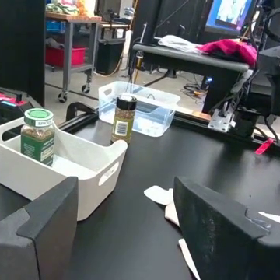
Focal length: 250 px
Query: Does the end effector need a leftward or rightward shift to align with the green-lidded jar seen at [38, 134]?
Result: left
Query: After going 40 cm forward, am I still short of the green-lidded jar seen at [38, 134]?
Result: No.
